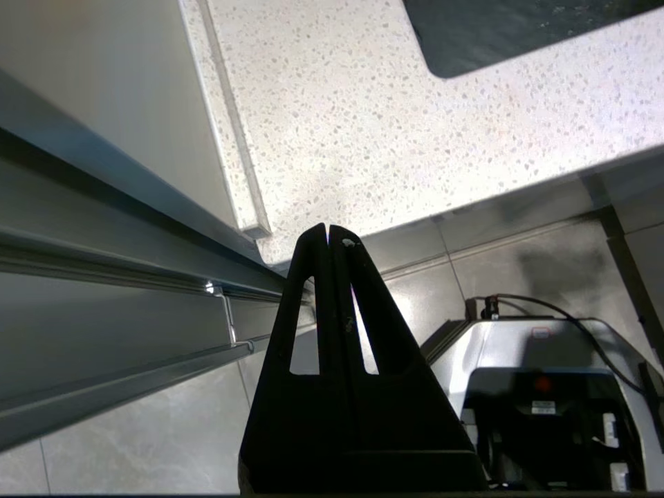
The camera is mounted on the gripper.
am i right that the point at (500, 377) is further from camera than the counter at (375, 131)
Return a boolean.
True
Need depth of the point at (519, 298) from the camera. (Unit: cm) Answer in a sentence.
The range from the camera to the point at (519, 298) is 119.2 centimetres.
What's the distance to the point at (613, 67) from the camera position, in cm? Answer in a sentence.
The point at (613, 67) appears at a camera distance of 35.4 centimetres.
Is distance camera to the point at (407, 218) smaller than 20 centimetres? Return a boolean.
False
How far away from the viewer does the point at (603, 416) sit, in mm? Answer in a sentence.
The camera sees the point at (603, 416) at a depth of 989 millimetres.
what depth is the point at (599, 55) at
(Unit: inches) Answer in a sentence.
The distance from the camera to the point at (599, 55) is 14.0 inches.
